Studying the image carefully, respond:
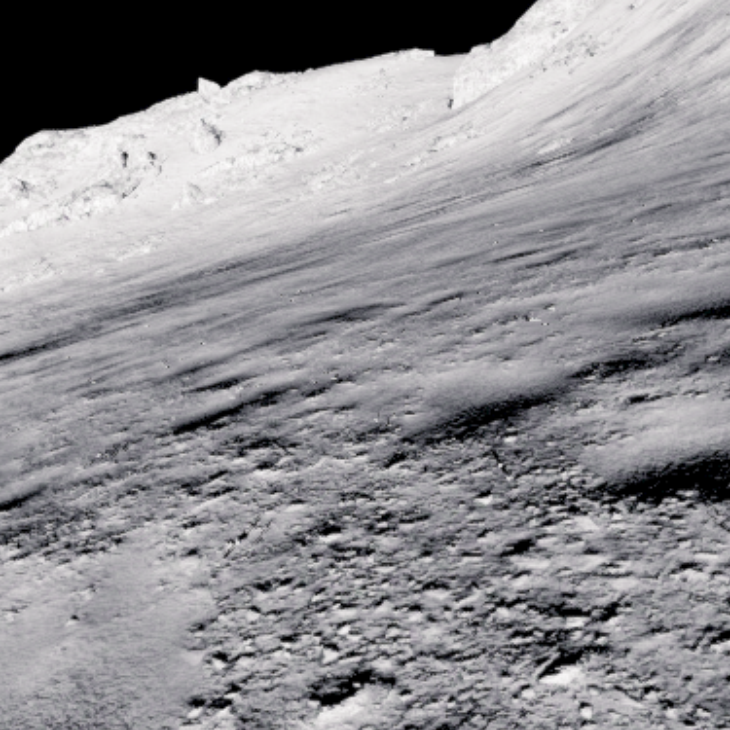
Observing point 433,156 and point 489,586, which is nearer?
point 489,586

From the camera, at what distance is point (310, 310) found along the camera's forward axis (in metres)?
7.96

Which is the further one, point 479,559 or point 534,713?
point 479,559

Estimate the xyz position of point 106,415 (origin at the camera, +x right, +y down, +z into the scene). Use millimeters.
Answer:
(-2435, 460, 5688)

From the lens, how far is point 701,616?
1702 mm

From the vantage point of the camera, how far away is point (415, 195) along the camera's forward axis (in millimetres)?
28277

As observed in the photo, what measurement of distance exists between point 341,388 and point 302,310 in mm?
3990

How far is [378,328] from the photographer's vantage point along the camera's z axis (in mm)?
5850

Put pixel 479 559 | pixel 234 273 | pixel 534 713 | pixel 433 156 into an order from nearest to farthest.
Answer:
pixel 534 713
pixel 479 559
pixel 234 273
pixel 433 156

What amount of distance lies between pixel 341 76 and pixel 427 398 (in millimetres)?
64051

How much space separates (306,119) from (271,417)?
5411 centimetres

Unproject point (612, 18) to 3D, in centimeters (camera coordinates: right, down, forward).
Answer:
(1513, -2152, 3863)

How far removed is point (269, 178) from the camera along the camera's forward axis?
4569 cm

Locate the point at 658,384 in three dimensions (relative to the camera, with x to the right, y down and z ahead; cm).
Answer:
(137, 8, 306)

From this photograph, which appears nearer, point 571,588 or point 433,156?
point 571,588

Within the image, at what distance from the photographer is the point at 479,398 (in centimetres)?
349

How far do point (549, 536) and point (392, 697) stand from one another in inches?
31.0

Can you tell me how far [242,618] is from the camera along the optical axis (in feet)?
7.09

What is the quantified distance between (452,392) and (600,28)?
43318 millimetres

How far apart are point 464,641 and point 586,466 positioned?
3.29 ft

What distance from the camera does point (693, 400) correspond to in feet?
9.28

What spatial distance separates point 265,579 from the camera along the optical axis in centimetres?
235

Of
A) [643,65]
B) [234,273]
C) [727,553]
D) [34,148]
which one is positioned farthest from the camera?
[34,148]
